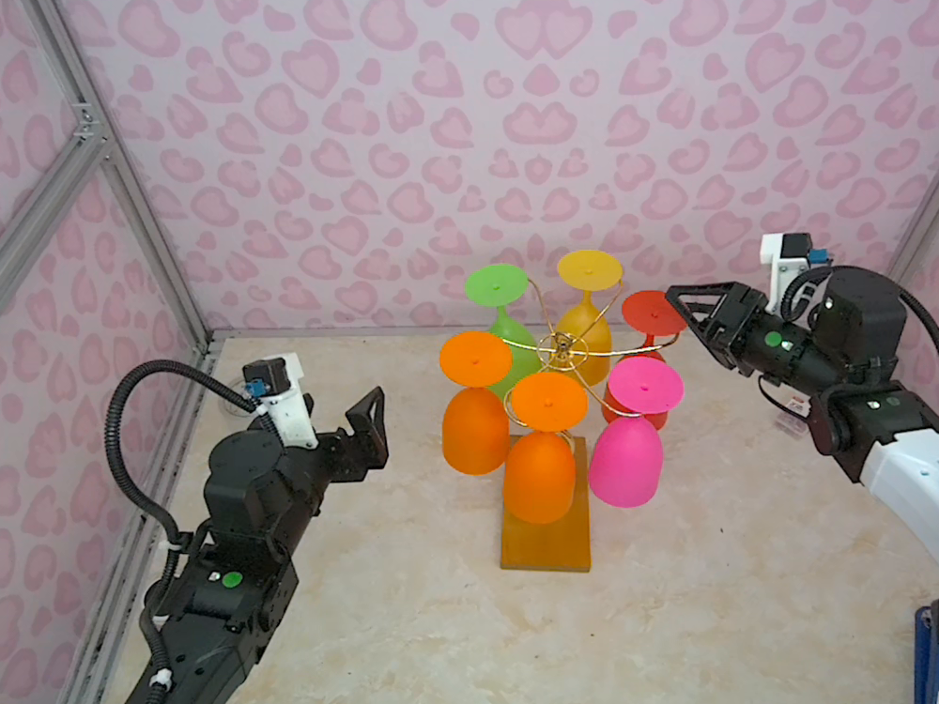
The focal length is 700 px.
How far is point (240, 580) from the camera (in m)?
0.560
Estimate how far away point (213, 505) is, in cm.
54.8
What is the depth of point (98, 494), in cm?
99.3
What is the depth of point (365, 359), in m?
1.212
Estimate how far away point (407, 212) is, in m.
1.089
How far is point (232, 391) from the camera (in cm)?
60.7
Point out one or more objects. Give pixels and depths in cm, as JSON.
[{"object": "gold wire glass rack", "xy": [525, 546], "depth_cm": 94.7}, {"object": "green wine glass", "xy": [500, 285], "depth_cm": 82.3}]
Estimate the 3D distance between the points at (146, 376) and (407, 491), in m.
0.536
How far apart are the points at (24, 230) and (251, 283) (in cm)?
41.2
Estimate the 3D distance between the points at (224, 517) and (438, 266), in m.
0.688
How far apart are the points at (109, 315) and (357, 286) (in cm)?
37.3
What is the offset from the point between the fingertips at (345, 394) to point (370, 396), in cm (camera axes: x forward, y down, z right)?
-4.8, 0.2, 3.6
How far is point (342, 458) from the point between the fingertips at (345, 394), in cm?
10.7
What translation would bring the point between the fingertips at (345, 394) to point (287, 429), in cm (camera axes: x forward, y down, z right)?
-10.5, 3.2, -3.0
